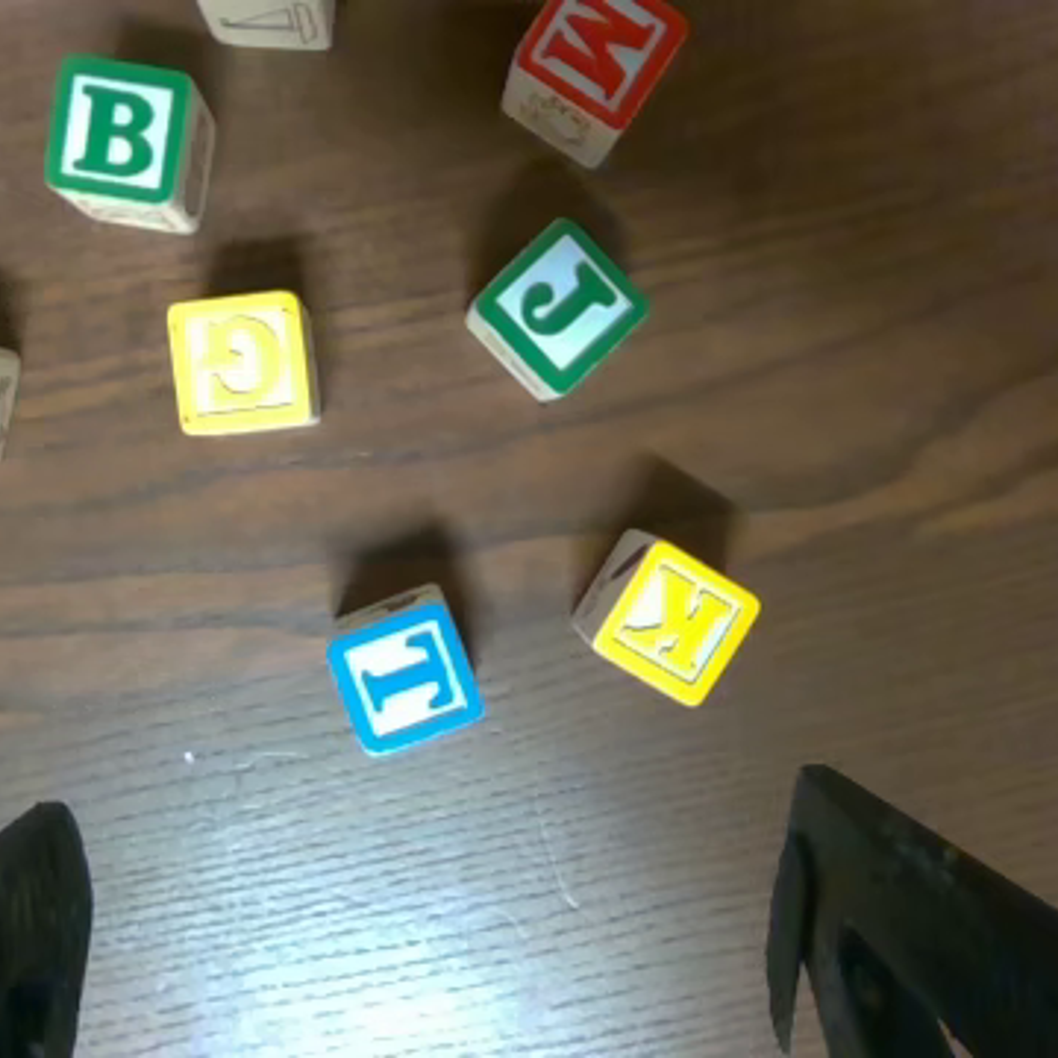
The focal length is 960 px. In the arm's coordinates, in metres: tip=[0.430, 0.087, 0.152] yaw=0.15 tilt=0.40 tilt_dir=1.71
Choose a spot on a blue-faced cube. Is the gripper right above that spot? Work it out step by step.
Blue-faced cube: pixel (398, 650)
Going straight down, the gripper lands at: (411, 660)
Offset right in the image ≈ -0.004 m
Offset up in the image ≈ 0.003 m
Image right, in the arm's axes = (cos(yaw), sin(yaw)) = (cos(0.15), sin(0.15)) = (0.989, 0.149)
Image up, in the arm's axes = (-sin(yaw), cos(yaw)) = (-0.149, 0.989)
Move = offset right × image right + offset up × image up = -0.004 × (0.989, 0.149) + 0.003 × (-0.149, 0.989) = (-0.004, 0.002) m
Target = tip + move = (0.430, 0.087) + (-0.004, 0.002) = (0.426, 0.089) m
Distance to move = √((-0.004)² + 0.002²) = 0.004 m
Lined up (within 0.02 m)? 0.004 < 0.02, so yes
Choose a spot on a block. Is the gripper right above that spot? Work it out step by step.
Block: pixel (559, 307)
Going straight down, the gripper lands at: (411, 660)
Offset right in the image ≈ 0.034 m
Offset up in the image ≈ 0.082 m
Image right, in the arm's axes = (cos(yaw), sin(yaw)) = (cos(0.15), sin(0.15)) = (0.989, 0.149)
Image up, in the arm's axes = (-sin(yaw), cos(yaw)) = (-0.149, 0.989)
Move = offset right × image right + offset up × image up = 0.034 × (0.989, 0.149) + 0.082 × (-0.149, 0.989) = (0.021, 0.086) m
Target = tip + move = (0.430, 0.087) + (0.021, 0.086) = (0.451, 0.173) m
Distance to move = √(0.021² + 0.086²) = 0.089 m
Lined up (within 0.02 m)? 0.089 ≥ 0.02, so no
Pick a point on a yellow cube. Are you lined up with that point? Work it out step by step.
Yellow cube: pixel (239, 336)
Going straight down, the gripper lands at: (411, 660)
Offset right in the image ≈ -0.039 m
Offset up in the image ≈ 0.075 m
Image right, in the arm's axes = (cos(yaw), sin(yaw)) = (cos(0.15), sin(0.15)) = (0.989, 0.149)
Image up, in the arm's axes = (-sin(yaw), cos(yaw)) = (-0.149, 0.989)
Move = offset right × image right + offset up × image up = -0.039 × (0.989, 0.149) + 0.075 × (-0.149, 0.989) = (-0.050, 0.068) m
Target = tip + move = (0.430, 0.087) + (-0.050, 0.068) = (0.380, 0.155) m
Distance to move = √((-0.050)² + 0.068²) = 0.084 m
Lined up (within 0.02 m)? 0.084 ≥ 0.02, so no
